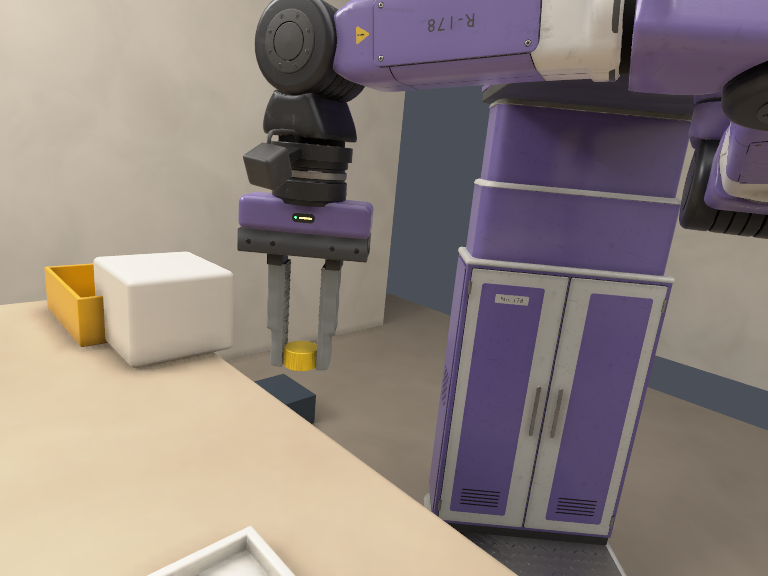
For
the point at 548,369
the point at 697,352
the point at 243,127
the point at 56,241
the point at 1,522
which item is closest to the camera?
the point at 1,522

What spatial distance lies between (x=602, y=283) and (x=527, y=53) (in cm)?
98.7

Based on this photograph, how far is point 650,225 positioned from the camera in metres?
1.162

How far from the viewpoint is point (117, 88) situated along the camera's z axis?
2.108 meters

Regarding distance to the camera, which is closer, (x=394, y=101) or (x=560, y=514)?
(x=560, y=514)

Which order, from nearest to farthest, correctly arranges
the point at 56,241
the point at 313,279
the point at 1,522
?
the point at 1,522, the point at 56,241, the point at 313,279

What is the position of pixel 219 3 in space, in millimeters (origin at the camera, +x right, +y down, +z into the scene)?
(-761, -1316, 2306)

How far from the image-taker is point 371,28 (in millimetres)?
350

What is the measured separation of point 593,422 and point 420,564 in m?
0.950

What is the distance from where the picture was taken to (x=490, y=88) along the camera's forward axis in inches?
44.43

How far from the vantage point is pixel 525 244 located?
1180 millimetres

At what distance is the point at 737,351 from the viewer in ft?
10.400

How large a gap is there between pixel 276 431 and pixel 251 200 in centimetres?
37.7

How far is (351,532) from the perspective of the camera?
1.668 ft

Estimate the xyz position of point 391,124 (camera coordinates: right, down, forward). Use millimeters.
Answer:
(48, -1053, 3211)

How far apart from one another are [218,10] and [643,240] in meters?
2.138

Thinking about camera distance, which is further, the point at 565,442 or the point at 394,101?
the point at 394,101

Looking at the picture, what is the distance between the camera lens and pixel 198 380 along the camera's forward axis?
0.800 meters

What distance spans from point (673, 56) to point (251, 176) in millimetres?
272

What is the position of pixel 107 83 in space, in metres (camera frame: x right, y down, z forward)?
(-1.152, -0.852, 2.078)

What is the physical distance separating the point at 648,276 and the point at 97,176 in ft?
6.999

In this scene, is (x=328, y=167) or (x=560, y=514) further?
(x=560, y=514)

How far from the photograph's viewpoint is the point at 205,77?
2.344 m
